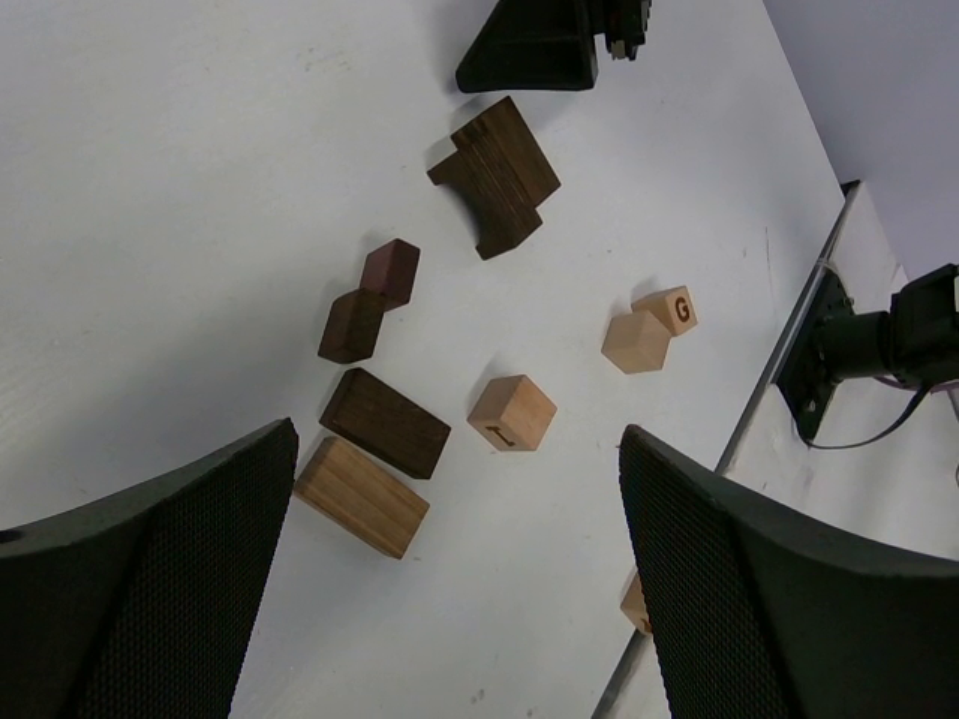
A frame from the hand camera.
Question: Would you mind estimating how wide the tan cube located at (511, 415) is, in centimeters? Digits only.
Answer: 4.1

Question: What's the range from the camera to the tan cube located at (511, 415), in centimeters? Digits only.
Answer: 30.2

